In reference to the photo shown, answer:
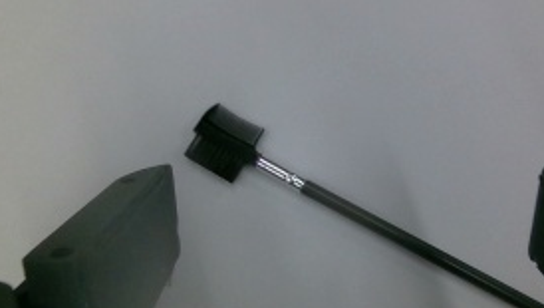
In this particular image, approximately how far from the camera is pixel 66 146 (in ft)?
0.603

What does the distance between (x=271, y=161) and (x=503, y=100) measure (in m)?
0.099

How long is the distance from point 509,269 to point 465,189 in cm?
3.4

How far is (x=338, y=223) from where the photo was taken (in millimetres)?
166

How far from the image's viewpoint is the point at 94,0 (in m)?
0.196

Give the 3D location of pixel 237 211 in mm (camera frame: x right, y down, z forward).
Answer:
(-13, 23, 171)

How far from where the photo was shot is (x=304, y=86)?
0.179 m

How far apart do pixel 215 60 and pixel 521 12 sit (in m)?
0.133

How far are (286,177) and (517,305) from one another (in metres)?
0.099

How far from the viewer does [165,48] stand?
188 mm

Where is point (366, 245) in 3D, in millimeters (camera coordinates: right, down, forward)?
(36, 35, 163)

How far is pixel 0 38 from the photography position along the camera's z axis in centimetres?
19.7

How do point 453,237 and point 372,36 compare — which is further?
point 372,36

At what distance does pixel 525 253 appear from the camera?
156 mm

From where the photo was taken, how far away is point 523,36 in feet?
0.569

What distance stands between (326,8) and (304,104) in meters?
0.044

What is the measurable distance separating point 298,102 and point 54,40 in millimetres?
108

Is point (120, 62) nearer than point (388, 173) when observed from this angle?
No

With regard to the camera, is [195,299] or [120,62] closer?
[195,299]

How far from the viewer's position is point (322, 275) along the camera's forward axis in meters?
0.162

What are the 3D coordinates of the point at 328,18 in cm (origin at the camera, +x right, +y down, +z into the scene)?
(2.5, -5.8, 18.4)
